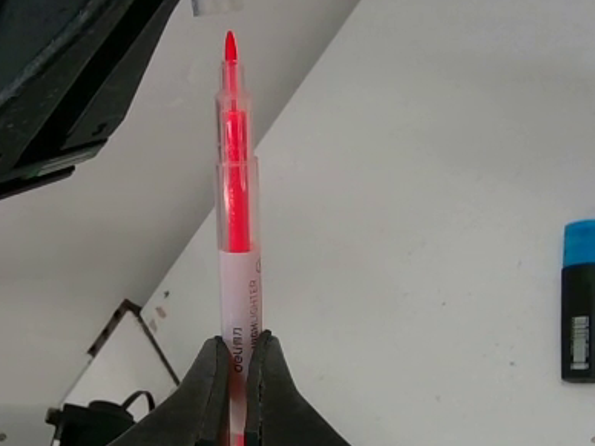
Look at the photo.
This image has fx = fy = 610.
1. Check whether the distance from the camera to the spot at pixel (109, 341) exceeds 31 cm.
Yes
2. Estimate the camera's range to the spot at pixel (568, 193). Use centimeters. Round it. Digits only.
43
3. Roughly how far is the spot at pixel (568, 193) from the spot at pixel (462, 439) in the actual scene? Use centimeters. Round it. Digits only.
19
4. Which object has the greater depth, the spot at pixel (174, 114) or the spot at pixel (462, 439)?
spot at pixel (174, 114)
